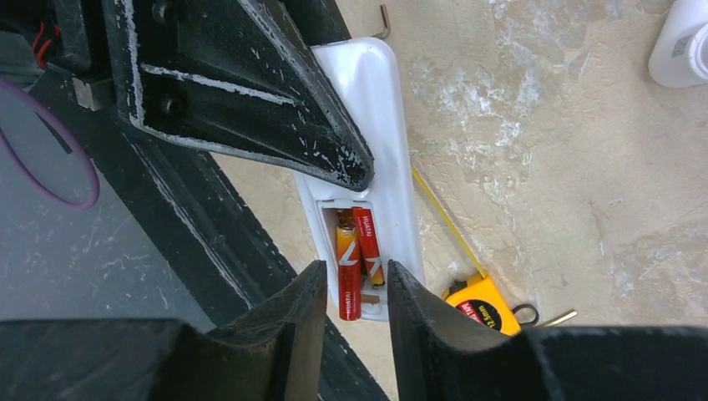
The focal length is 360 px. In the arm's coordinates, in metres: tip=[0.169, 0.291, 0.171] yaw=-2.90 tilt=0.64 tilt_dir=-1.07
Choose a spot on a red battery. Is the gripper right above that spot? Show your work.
Red battery: at (347, 241)
Going straight down, the gripper lands at: (360, 260)
Error right in the image ≈ -0.006 m
Error up in the image ≈ 0.009 m
Image right, in the arm's axes = (cos(yaw), sin(yaw)) = (cos(-2.90), sin(-2.90)) = (-0.971, -0.239)
Image up, in the arm's axes = (-sin(yaw), cos(yaw)) = (0.239, -0.971)
Move = error right × image right + error up × image up = -0.006 × (-0.971, -0.239) + 0.009 × (0.239, -0.971) = (0.008, -0.007) m
New position = tip + move = (0.169, 0.291) + (0.008, -0.007) = (0.177, 0.284) m
Length of the move = √(0.008² + (-0.007)²) = 0.011 m
Lined up (within 0.02 m)? 0.011 < 0.02, so yes
